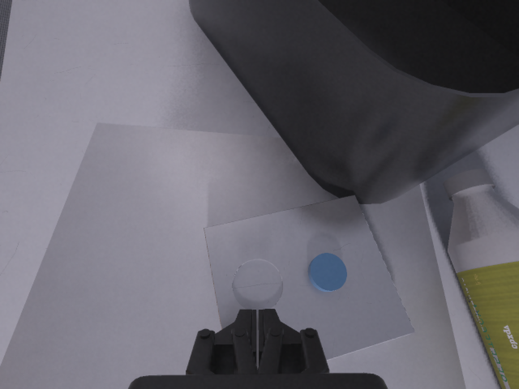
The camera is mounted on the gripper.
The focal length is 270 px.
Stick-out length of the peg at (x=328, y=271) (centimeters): 0.7
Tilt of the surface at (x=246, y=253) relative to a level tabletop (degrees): 0
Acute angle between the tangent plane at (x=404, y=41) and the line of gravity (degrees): 90
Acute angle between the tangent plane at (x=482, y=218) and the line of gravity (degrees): 38
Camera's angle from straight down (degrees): 25
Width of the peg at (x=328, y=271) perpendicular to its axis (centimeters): 2.4
